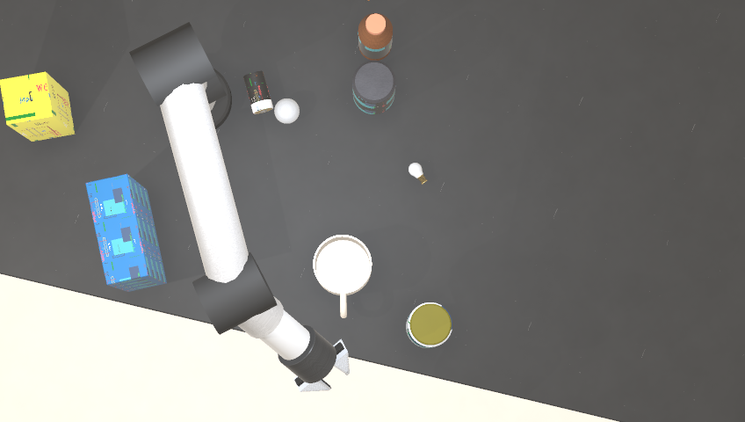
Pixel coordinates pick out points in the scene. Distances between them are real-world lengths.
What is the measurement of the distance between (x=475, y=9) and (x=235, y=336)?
38.37 inches

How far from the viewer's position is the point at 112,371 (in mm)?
3327

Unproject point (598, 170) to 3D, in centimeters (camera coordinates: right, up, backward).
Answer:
(35.7, 6.3, -265.2)

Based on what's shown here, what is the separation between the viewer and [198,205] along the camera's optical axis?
2.26m

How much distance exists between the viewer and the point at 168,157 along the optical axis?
8.698 ft

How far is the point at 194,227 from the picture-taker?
2.28m

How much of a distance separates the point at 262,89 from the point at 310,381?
492 mm

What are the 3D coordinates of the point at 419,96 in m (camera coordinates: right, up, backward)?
(0.075, 0.182, -2.662)

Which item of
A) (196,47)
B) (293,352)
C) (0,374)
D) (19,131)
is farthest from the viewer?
(0,374)

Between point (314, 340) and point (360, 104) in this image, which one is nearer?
point (314, 340)

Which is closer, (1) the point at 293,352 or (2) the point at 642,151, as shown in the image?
(1) the point at 293,352

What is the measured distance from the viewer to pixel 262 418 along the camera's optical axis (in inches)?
130.71

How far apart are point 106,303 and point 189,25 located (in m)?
1.23

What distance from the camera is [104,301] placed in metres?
3.34

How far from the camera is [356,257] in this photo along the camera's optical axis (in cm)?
263.4

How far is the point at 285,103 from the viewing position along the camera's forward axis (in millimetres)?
2622

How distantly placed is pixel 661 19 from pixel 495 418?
3.245 feet
